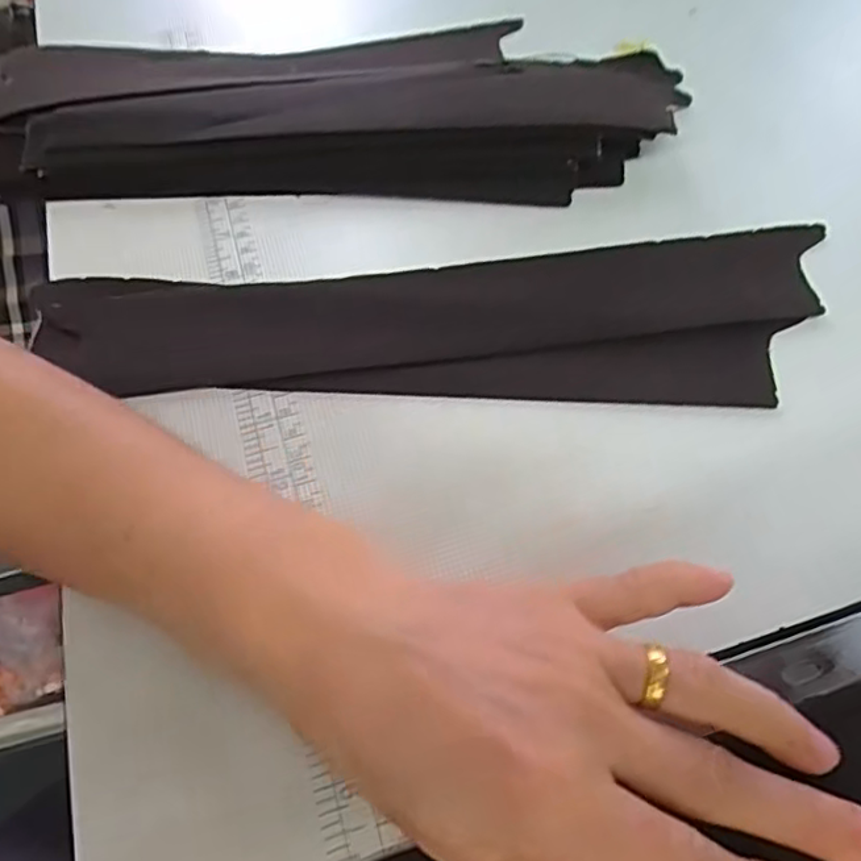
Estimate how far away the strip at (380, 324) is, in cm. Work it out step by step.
Edge pixels: (39, 314), (820, 314)
Real size: about 30.3 cm
Size in pixels = 820 - 39 = 781 px
Focal length: about 750 px
Distance = focal length * real size / size in pixels = 750 * 30.3 / 781 = 29.1 cm
